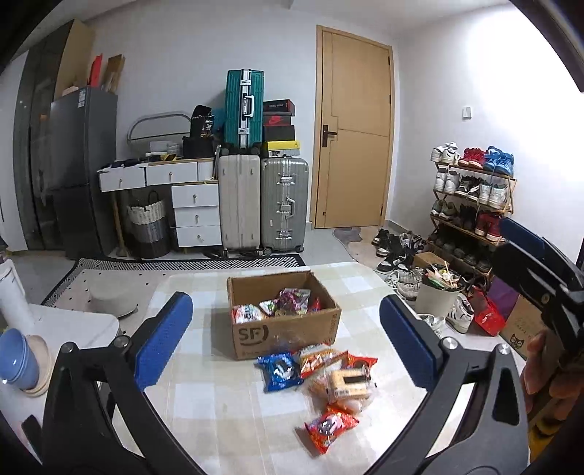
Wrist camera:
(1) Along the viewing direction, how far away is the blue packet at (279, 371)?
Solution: 375 mm
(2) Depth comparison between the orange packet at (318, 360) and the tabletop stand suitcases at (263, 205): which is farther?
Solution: The tabletop stand suitcases
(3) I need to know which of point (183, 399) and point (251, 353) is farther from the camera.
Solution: Point (251, 353)
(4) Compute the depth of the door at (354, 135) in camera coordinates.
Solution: 2207 mm
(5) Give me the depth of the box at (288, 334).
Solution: 422 mm
